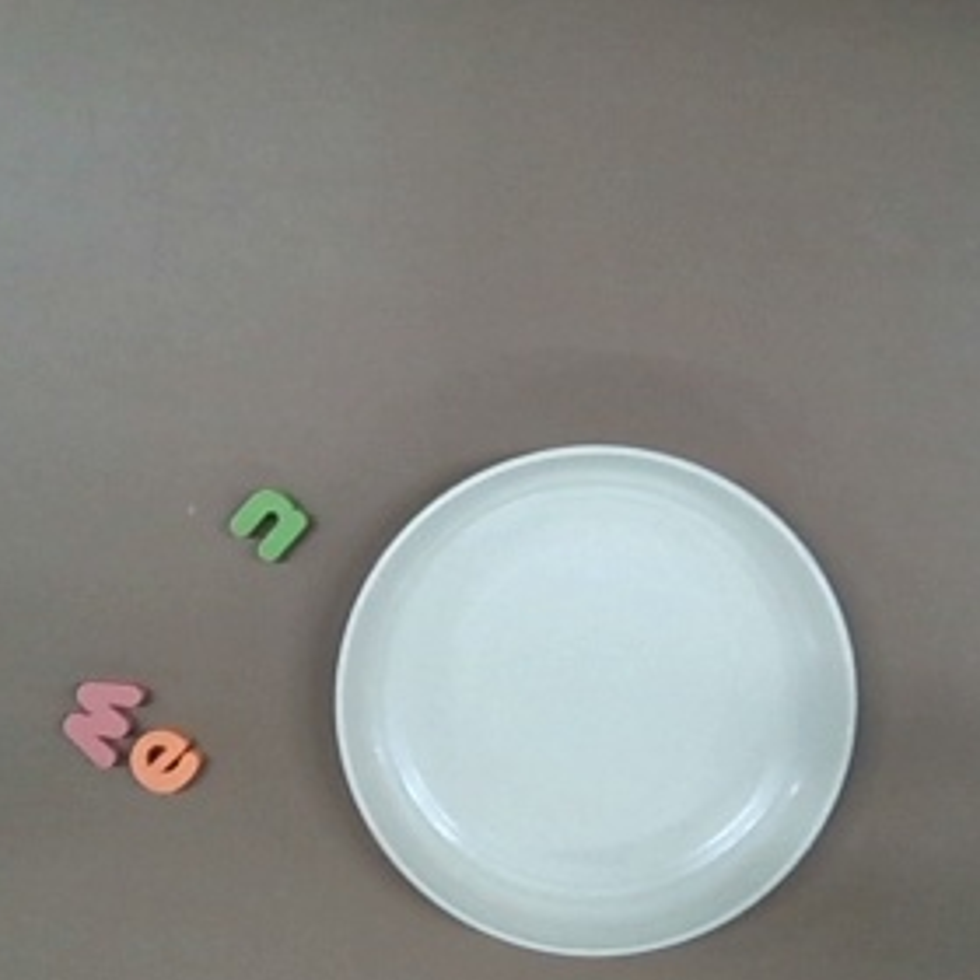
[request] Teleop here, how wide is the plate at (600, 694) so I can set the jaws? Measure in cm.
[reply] Around 19.9 centimeters
